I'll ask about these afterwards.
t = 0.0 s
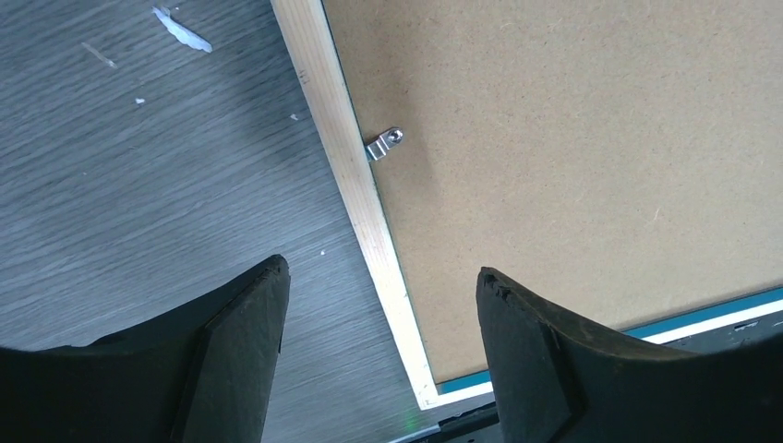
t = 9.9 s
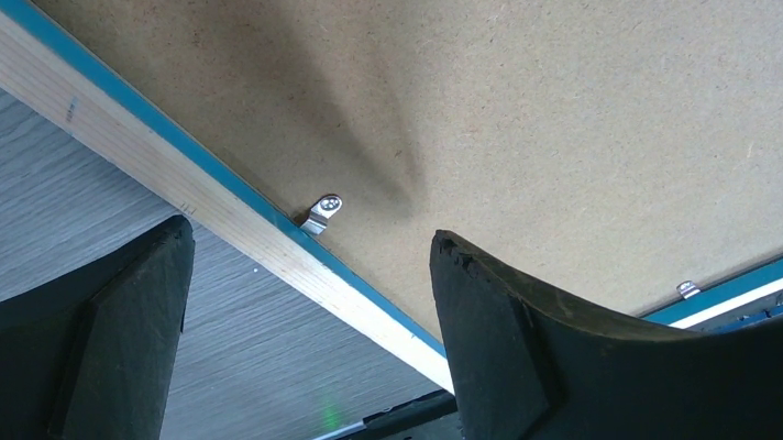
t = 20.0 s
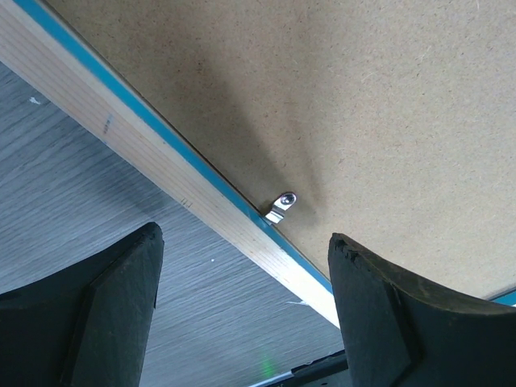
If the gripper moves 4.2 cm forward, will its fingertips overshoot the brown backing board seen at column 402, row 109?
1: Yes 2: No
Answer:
1: Yes
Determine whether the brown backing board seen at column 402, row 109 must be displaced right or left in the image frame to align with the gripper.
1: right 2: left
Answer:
2: left
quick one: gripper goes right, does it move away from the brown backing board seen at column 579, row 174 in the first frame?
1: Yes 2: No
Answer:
2: No
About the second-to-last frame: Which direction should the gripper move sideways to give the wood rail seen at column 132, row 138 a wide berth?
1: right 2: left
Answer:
1: right
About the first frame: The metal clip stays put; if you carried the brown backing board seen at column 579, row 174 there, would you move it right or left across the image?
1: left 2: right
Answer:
1: left
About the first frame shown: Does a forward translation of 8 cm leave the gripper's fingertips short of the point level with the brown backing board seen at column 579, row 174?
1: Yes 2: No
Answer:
2: No
